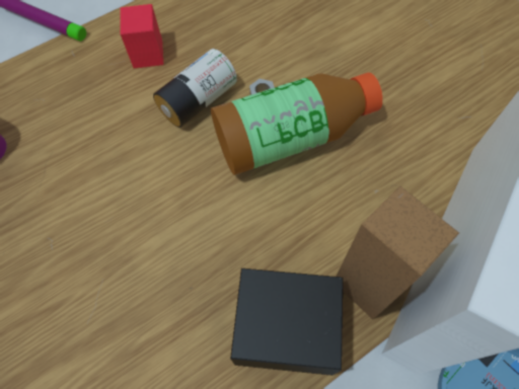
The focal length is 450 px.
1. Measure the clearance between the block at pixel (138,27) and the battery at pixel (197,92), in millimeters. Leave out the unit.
34
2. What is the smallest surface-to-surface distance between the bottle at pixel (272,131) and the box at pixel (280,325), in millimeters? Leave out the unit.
75
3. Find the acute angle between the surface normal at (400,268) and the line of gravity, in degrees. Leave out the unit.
90
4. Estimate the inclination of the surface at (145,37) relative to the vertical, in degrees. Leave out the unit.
0
